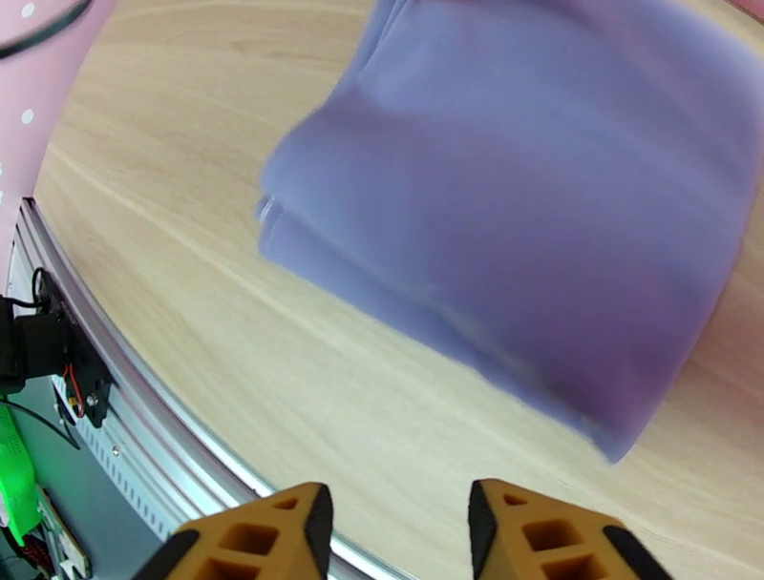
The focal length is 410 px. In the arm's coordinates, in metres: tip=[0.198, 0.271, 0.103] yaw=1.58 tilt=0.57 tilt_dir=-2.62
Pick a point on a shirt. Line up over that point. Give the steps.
Shirt: at (534, 191)
Where the gripper would land: (462, 407)
Offset right in the image ≈ 0.035 m
Offset up in the image ≈ 0.098 m
Image right, in the arm's axes = (cos(yaw), sin(yaw)) = (cos(1.58), sin(1.58)) = (-0.009, 1.000)
Image up, in the arm's axes = (-sin(yaw), cos(yaw)) = (-1.000, -0.009)
Move = offset right * image right + offset up * image up = 0.035 * (-0.009, 1.000) + 0.098 * (-1.000, -0.009) = (-0.098, 0.034) m
Target = tip + move = (0.198, 0.271) + (-0.098, 0.034) = (0.100, 0.305) m
Length of the move = sqrt((-0.098)^2 + 0.034^2) = 0.104 m
Lined up before moving (within 0.02 m)? 0.104 >= 0.02, so no
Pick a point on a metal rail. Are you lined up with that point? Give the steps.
Metal rail: at (144, 411)
Where the gripper would land: (462, 407)
Offset right in the image ≈ -0.241 m
Offset up in the image ≈ -0.034 m
Image right, in the arm's axes = (cos(yaw), sin(yaw)) = (cos(1.58), sin(1.58)) = (-0.009, 1.000)
Image up, in the arm's axes = (-sin(yaw), cos(yaw)) = (-1.000, -0.009)
Move = offset right * image right + offset up * image up = -0.241 * (-0.009, 1.000) + (-0.034) * (-1.000, -0.009) = (0.036, -0.241) m
Target = tip + move = (0.198, 0.271) + (0.036, -0.241) = (0.234, 0.030) m
Length of the move = sqrt(0.036^2 + (-0.241)^2) = 0.244 m
Lined up (within 0.02 m)? 0.244 >= 0.02, so no
